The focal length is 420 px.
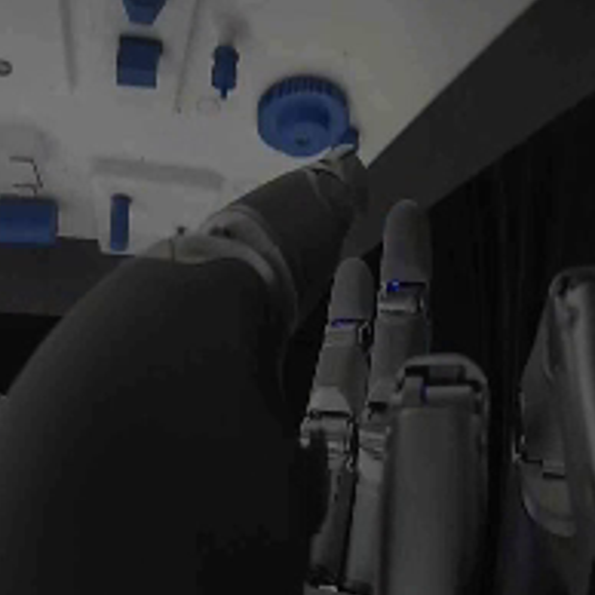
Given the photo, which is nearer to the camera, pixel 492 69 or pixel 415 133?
pixel 492 69

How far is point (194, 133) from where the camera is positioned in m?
0.286

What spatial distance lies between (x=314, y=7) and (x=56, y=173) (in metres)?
0.243

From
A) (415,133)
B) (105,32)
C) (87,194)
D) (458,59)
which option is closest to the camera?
(105,32)

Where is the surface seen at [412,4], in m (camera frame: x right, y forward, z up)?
(0.060, 0.194, 0.121)

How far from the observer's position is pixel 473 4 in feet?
0.627

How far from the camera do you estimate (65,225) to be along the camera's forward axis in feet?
1.310

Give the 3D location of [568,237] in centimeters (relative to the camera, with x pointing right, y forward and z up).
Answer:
(50.9, 69.6, 9.7)

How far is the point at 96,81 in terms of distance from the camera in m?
0.218

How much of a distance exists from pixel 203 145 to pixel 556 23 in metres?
0.242

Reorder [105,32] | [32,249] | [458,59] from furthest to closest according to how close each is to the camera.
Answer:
[32,249]
[458,59]
[105,32]

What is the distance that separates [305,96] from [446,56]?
0.085m

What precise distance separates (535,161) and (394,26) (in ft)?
2.355

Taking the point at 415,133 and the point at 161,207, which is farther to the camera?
the point at 161,207

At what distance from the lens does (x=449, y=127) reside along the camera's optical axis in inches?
11.52

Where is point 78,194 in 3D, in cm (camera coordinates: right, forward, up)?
(-19.9, 34.7, 7.9)

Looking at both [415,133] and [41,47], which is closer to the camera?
[41,47]

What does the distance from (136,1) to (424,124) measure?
20.8 centimetres

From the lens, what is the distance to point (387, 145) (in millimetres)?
315

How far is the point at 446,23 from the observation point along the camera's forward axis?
20.3 cm

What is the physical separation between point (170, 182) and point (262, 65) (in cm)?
12.6

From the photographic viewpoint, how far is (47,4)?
0.164 m

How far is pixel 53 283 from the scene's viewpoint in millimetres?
599
